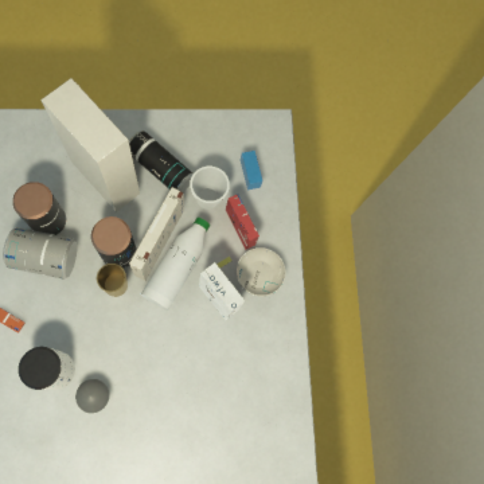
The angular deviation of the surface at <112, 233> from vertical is 90°.
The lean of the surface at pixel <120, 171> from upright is 0°.
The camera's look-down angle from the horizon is 74°.
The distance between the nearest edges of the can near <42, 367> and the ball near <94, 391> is 2.1 cm.
